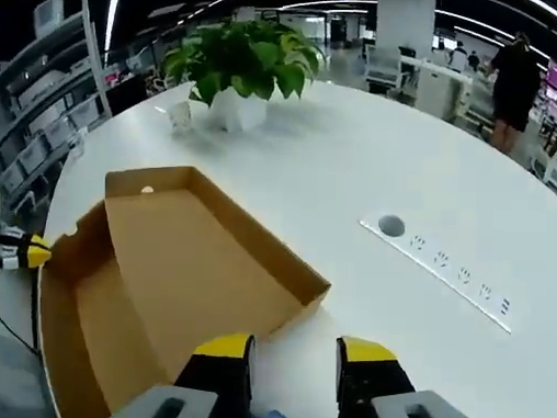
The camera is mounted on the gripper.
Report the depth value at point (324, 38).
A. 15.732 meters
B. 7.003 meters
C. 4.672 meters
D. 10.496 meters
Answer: C. 4.672 meters
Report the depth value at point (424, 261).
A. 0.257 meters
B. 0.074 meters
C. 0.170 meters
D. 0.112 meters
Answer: A. 0.257 meters
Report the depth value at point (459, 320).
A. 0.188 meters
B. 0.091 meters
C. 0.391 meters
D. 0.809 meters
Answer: A. 0.188 meters
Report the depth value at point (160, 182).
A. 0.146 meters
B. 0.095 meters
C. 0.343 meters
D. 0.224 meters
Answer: C. 0.343 meters
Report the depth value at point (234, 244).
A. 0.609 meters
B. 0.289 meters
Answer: B. 0.289 meters
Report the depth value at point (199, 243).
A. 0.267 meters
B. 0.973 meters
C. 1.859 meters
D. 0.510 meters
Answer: A. 0.267 meters
